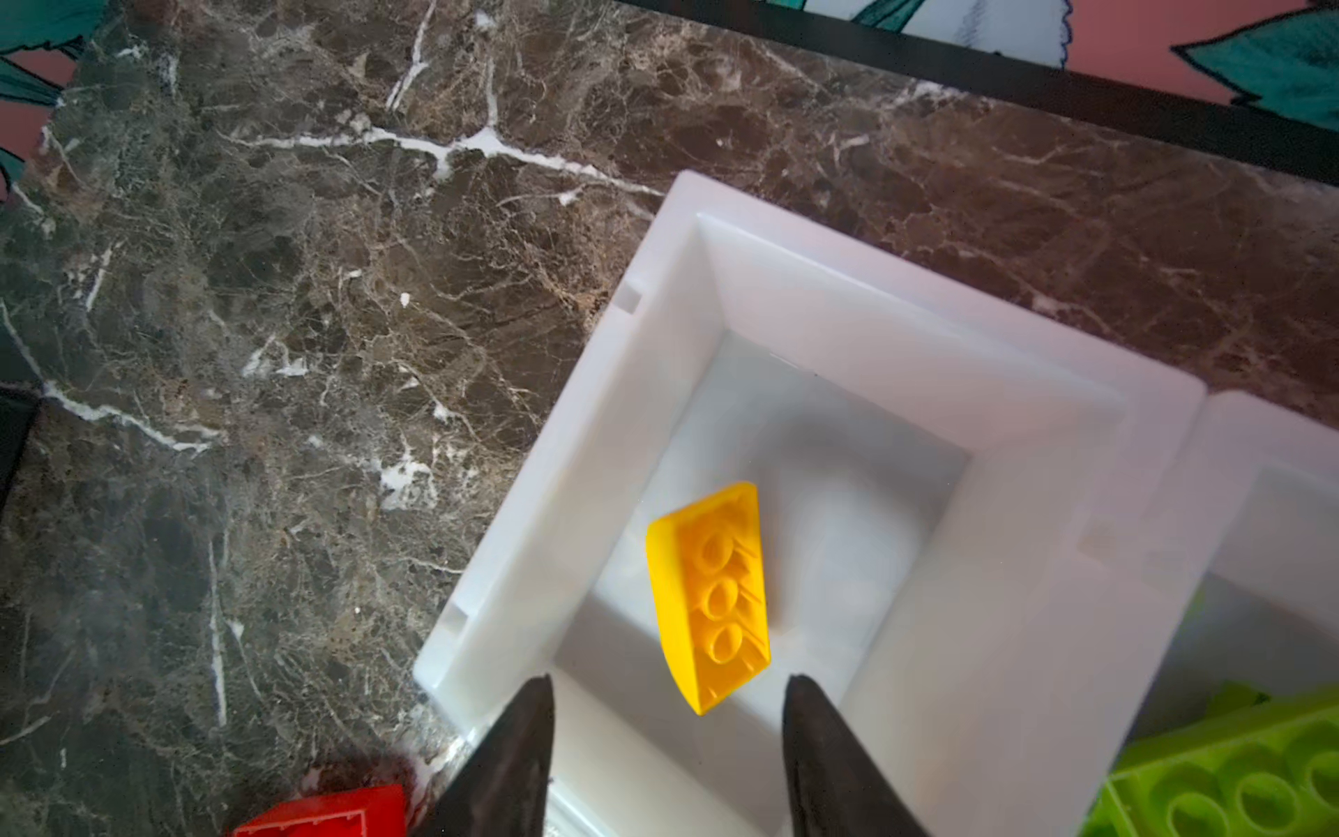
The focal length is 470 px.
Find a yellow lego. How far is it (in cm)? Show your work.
Location: (713, 593)
Edge pixels: (655, 604), (765, 595)
Size in the image = √((765 - 655)² + (604 - 595)²) = 110 px
Physical size ≈ 3.6 cm
Depth = focal length · physical size / size in the image = 470 · 3.6 / 110 = 15.4 cm
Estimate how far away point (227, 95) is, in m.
0.289
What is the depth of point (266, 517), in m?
0.237
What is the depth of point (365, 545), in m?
0.222
